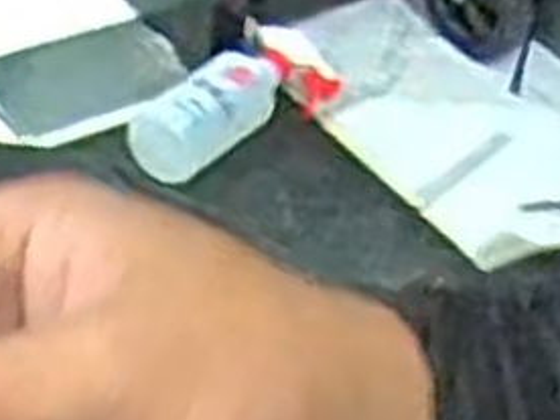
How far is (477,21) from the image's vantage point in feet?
4.765

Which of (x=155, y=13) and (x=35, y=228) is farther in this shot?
(x=155, y=13)

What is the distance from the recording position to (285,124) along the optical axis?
4.470 feet

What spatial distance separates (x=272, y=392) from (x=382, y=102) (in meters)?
1.112

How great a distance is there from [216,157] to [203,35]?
0.589ft

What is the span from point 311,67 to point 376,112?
6.9 centimetres

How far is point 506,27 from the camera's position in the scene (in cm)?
144.4

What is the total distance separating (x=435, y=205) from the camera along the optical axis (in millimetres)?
1349

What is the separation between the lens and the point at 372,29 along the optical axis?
1.508m

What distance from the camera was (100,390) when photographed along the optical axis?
30.1 centimetres

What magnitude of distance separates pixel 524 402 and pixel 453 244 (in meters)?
0.949

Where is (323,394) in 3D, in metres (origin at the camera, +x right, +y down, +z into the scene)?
(0.009, 0.037, 0.326)

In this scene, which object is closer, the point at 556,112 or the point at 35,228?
the point at 35,228

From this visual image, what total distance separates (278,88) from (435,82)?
0.549ft

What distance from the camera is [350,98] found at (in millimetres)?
1409

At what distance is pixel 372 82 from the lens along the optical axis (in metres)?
1.439

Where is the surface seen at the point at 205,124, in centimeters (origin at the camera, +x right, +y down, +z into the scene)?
(-6.0, -6.9, 129.9)

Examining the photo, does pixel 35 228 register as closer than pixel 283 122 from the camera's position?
Yes

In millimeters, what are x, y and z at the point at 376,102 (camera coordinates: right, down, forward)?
(85, -95, 1418)

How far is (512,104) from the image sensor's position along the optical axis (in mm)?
1433

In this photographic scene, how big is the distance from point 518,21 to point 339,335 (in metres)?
1.129
